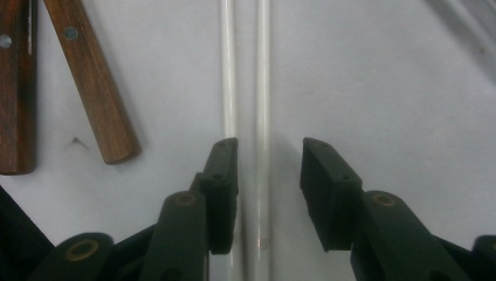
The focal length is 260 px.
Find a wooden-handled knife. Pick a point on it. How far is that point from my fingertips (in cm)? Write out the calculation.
Where the fingertips would meet: pixel (267, 155), depth ≈ 11.2 cm
Wooden-handled knife: pixel (95, 84), depth ≈ 11.4 cm
Ahead = object depth − fingertip depth = 11.4 − 11.2 = 0.2 cm
Right of the fingertips ≈ -7.8 cm
Down from the fingertips ≈ -3.2 cm
Straight-line distance = √(ahead² + right² + down²) = √(0.2² + (-7.8)² + (-3.2)²) = 8.4 cm
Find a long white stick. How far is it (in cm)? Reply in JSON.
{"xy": [262, 262], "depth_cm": 12.5}
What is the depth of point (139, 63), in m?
0.124
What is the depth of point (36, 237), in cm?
12.9
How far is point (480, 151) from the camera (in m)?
0.120
